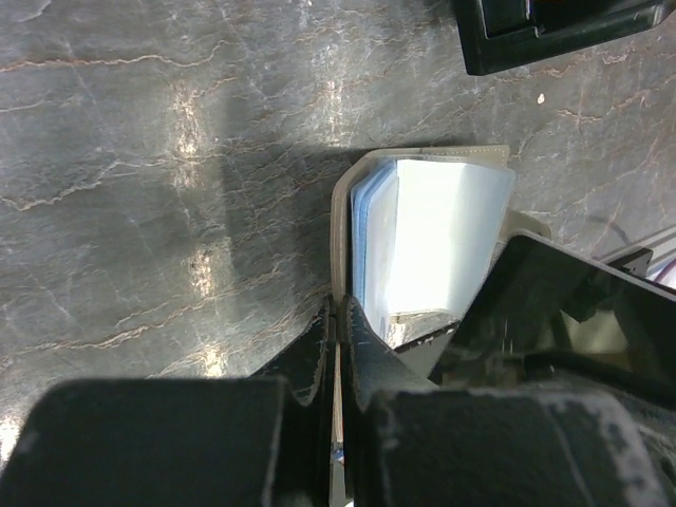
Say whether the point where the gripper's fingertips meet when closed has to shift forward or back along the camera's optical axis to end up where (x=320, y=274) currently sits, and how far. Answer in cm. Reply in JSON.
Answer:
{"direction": "forward", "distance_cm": 5.3}

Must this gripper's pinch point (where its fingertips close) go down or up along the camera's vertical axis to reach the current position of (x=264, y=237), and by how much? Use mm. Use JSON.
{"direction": "up", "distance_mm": 27}

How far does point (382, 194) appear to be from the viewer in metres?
0.165

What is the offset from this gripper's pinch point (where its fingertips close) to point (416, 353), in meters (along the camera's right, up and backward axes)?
(0.051, -0.047, -0.129)

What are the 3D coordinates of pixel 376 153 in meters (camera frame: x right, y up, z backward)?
(0.015, 0.047, -0.194)

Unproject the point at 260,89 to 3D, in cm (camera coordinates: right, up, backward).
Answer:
(-3.1, 6.1, -15.2)

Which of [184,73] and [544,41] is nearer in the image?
[184,73]

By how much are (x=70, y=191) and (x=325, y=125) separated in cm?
9.7

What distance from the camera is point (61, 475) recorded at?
2.9cm

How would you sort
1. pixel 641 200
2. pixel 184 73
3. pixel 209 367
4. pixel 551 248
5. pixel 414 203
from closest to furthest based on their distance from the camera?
pixel 551 248 → pixel 184 73 → pixel 209 367 → pixel 414 203 → pixel 641 200

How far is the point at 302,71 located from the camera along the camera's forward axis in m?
0.159

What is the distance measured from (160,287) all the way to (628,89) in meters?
0.369

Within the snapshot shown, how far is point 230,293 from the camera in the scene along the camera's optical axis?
0.176 metres

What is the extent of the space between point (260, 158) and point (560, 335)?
0.393ft

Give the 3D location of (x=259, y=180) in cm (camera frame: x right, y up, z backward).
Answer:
(-3.4, 3.0, -16.5)

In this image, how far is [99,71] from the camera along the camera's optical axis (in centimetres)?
12.1

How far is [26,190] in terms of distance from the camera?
12.1cm

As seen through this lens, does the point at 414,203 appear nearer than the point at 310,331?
No

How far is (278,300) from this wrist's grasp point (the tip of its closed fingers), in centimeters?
5.2

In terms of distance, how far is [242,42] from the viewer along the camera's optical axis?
142 mm

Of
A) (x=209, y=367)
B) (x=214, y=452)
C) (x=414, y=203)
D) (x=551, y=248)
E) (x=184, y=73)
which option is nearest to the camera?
(x=214, y=452)

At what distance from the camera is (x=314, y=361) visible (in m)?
0.088

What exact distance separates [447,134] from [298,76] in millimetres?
95

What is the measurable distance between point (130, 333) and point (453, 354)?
11.8 cm

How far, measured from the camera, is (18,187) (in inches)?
4.72

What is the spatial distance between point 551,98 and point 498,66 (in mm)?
123

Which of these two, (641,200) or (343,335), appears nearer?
(343,335)
